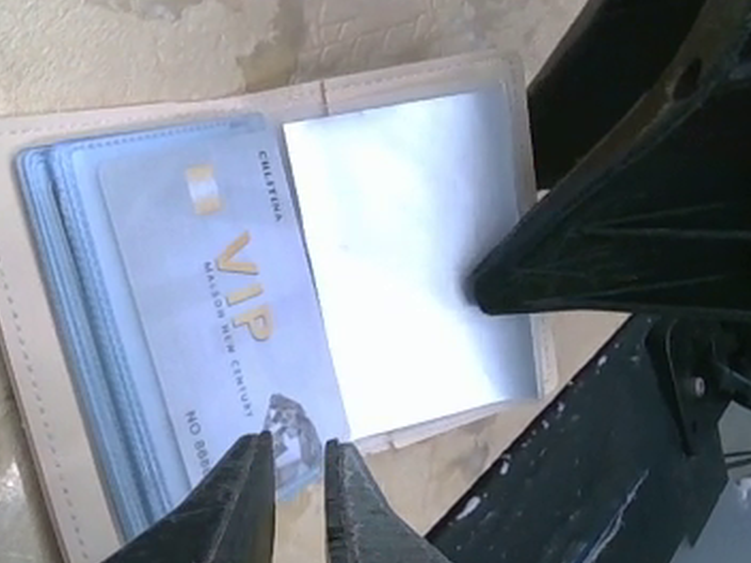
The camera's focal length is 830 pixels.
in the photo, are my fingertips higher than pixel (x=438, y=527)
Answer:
Yes.
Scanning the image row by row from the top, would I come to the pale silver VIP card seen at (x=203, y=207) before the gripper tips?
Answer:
Yes.
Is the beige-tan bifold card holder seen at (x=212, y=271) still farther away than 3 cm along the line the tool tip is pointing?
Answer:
Yes.
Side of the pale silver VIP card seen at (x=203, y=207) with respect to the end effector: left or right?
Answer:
Left.
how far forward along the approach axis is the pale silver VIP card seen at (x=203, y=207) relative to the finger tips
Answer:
6.7 cm.
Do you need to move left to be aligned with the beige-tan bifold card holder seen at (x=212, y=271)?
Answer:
Yes.
